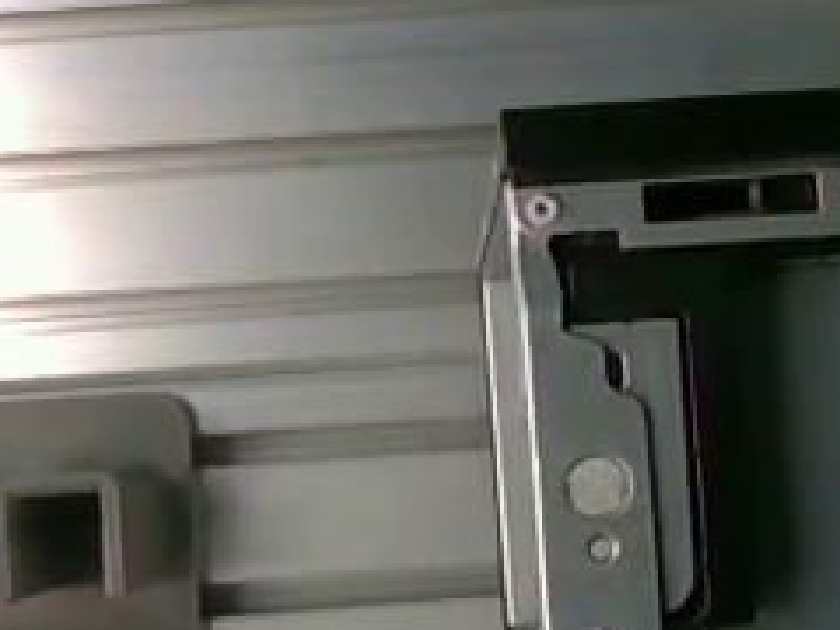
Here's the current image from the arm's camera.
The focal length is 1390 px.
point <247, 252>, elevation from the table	0.000 m
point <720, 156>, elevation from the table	0.168 m
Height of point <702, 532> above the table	0.169 m
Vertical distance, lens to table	0.375 m
